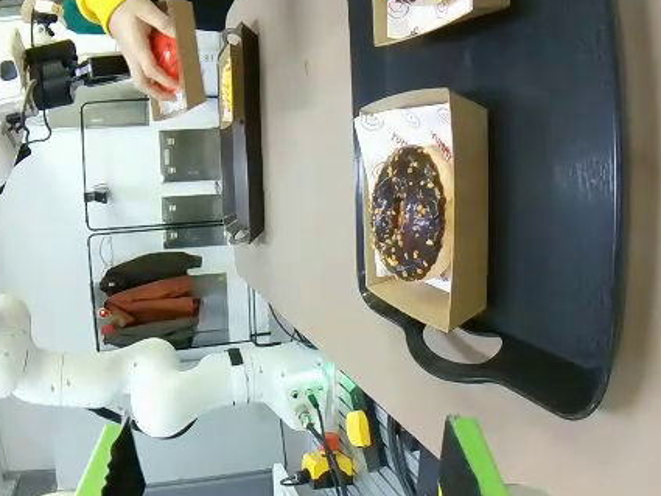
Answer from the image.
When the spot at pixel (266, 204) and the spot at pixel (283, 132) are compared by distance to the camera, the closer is the spot at pixel (283, 132).
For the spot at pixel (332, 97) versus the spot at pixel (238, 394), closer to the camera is the spot at pixel (332, 97).
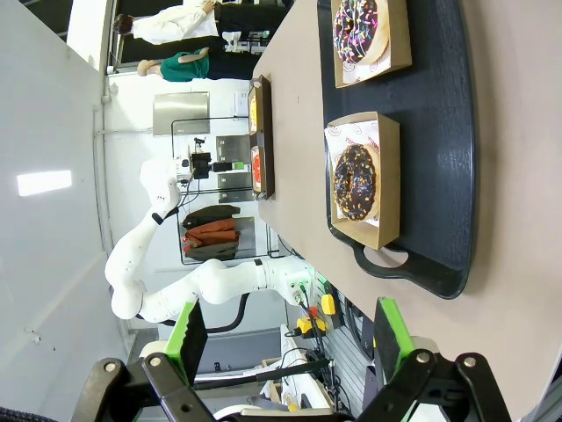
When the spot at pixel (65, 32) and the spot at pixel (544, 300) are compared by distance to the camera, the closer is the spot at pixel (544, 300).
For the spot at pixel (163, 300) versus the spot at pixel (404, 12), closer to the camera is the spot at pixel (404, 12).
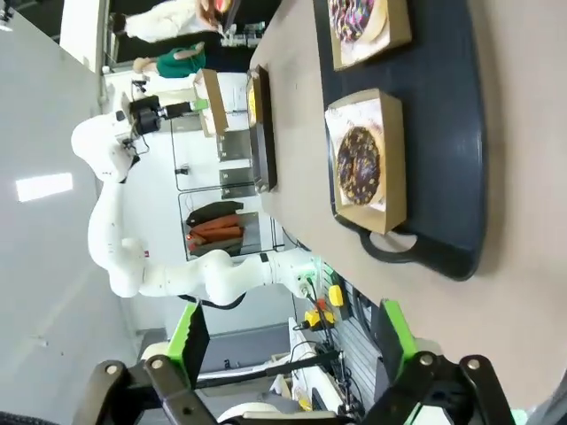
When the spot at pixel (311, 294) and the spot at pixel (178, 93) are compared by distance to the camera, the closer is the spot at pixel (311, 294).
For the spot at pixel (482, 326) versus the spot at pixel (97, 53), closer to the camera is the spot at pixel (482, 326).
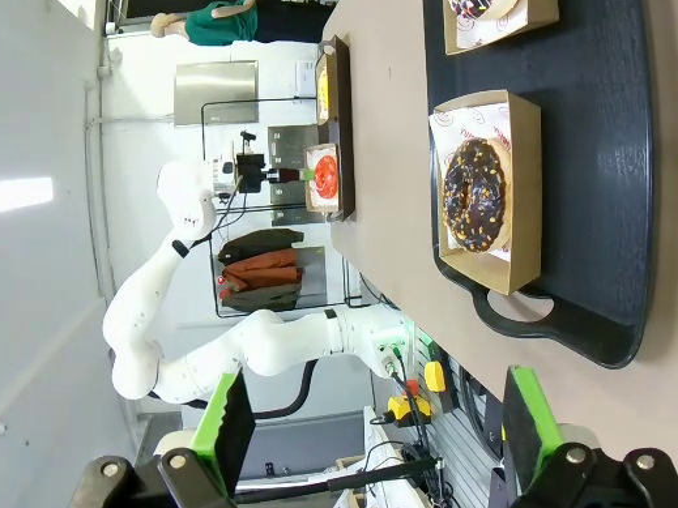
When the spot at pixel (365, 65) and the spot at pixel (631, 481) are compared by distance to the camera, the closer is the spot at pixel (631, 481).
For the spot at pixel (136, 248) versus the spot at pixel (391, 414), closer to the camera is the spot at pixel (391, 414).
